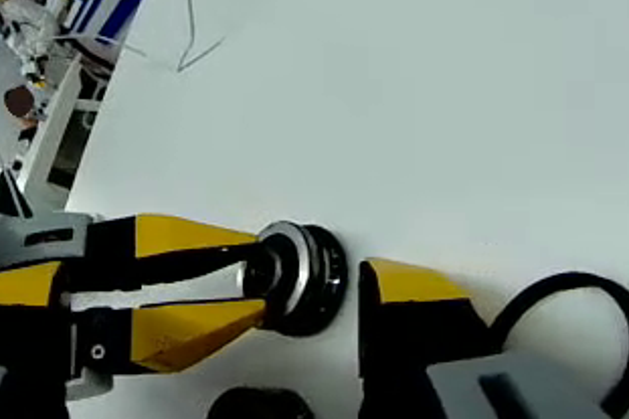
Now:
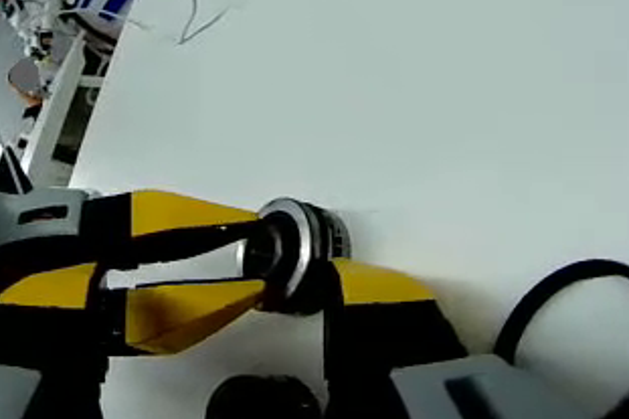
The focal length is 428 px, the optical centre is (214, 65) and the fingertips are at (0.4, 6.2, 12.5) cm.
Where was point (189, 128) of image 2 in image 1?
[186, 153]
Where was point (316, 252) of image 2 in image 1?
[314, 273]
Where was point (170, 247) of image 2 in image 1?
[173, 269]
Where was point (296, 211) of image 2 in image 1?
[294, 234]
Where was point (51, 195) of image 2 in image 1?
[56, 218]
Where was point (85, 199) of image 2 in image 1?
[90, 222]
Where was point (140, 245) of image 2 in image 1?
[144, 267]
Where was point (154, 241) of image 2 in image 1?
[157, 263]
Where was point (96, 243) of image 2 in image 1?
[100, 265]
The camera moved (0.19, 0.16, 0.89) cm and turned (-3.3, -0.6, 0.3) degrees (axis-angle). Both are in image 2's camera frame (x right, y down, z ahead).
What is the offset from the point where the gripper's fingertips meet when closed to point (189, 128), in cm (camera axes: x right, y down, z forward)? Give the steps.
Match in image 1: (186, 153)
Lens distortion: small
Corrected for the turn = (186, 153) rotated by (3.3, 0.6, -0.3) degrees = (191, 128)
Disparity in x = 191 − 189 = 2 px, too small to triangulate
Depth ≈ 30.6 cm
Right of the camera = (x − centre x) × depth ÷ focal length = (189 − 214) × 30.6 ÷ 428 = -1.8 cm
Down from the camera = (y − centre y) × depth ÷ focal length = (128 − 65) × 30.6 ÷ 428 = 4.5 cm
Offset = (right, down, depth) − fingertips = (-1.8, 4.5, 30.6) − (0.4, 6.2, 12.5) = (-2.2, -1.7, 18.1) cm
If I closed now, would that point be between the fingertips? no
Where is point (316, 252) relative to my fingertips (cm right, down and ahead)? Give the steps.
Match in image 1: (314, 273)
Lens distortion: too large to triangulate
Depth ≈ 12.5 cm
Right of the camera ≈ 3.2 cm
Down from the camera ≈ 6.0 cm
Offset = (right, down, depth) − fingertips = (3.2, 6.0, 12.5) − (0.4, 6.2, 12.5) = (2.8, -0.2, 0.0) cm
If I closed now, would that point be between the fingertips? maybe
